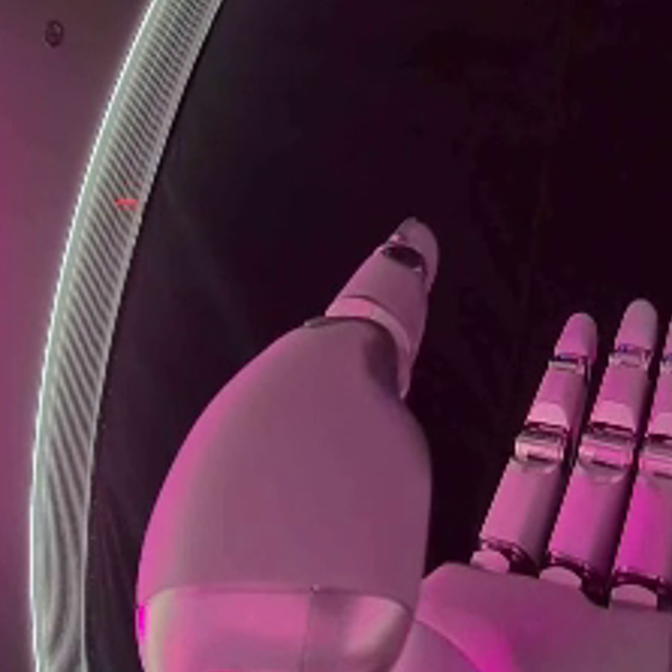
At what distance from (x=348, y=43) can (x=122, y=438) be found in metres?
1.031

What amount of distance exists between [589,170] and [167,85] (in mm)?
1320

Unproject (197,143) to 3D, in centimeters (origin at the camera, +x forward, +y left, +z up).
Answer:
(113.4, 41.5, 43.1)

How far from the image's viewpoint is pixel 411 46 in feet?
2.269

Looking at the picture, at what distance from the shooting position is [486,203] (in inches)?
21.63

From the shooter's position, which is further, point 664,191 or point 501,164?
point 501,164

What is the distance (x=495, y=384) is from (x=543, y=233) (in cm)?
18.0

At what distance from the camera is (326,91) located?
81.5 centimetres

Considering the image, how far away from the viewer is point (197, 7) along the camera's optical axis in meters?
1.274

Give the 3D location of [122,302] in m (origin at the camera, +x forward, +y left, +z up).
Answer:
(1.273, 0.695, 0.082)

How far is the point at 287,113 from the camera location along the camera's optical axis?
0.884m

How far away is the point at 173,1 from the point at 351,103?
3.133 ft

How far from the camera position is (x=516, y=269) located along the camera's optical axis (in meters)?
0.521

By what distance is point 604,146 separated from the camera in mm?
448

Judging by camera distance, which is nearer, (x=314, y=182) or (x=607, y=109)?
(x=607, y=109)

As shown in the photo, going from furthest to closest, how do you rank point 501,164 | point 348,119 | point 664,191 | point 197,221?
point 197,221, point 348,119, point 501,164, point 664,191

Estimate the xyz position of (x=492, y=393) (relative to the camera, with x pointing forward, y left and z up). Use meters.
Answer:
(0.517, -0.206, -0.062)

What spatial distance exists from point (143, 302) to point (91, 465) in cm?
44.7

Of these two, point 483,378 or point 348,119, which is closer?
point 483,378

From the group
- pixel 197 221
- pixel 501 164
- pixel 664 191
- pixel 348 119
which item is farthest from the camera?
pixel 197 221

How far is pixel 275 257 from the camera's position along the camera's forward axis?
826 mm

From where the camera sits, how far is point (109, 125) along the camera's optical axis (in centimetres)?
120.6

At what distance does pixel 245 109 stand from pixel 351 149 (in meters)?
0.412
